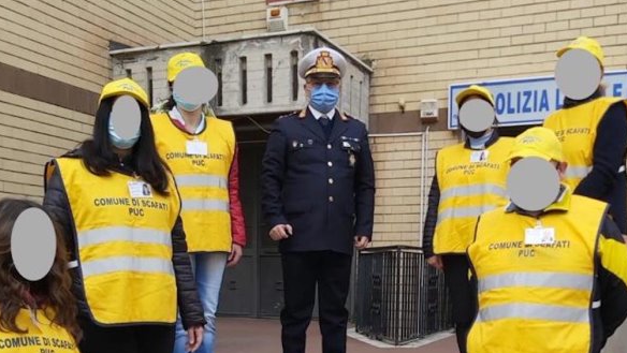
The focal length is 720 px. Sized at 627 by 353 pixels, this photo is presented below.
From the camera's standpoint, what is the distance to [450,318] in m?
7.72

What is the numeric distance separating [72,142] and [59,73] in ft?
2.39

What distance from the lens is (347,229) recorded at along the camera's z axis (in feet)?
13.6

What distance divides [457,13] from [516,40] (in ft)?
2.42

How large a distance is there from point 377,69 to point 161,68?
8.19 ft

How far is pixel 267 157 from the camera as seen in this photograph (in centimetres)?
419

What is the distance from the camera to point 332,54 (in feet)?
13.9

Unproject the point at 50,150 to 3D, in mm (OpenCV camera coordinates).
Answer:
(-2670, -262, 7336)

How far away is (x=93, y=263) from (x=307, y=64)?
1976 millimetres

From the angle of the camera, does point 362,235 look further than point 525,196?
Yes

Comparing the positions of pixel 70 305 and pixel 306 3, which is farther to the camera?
pixel 306 3

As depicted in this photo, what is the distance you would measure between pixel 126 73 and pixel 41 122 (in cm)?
132

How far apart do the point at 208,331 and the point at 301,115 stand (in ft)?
4.49

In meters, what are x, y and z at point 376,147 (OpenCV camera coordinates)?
(0.74, -0.34, 8.51)

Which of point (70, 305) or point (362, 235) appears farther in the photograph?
point (362, 235)

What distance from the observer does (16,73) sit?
6963mm

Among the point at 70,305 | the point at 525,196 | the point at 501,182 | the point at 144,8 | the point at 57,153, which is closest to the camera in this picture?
the point at 70,305

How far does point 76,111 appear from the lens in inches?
304

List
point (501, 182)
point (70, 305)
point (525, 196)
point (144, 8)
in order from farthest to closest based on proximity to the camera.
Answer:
1. point (144, 8)
2. point (501, 182)
3. point (525, 196)
4. point (70, 305)

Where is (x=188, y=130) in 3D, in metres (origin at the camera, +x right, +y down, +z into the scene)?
(-0.65, -0.24, 3.76)

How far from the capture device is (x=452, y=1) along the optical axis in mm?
8189

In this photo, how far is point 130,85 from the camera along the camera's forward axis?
2.95 m

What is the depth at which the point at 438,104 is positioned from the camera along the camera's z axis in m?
8.20
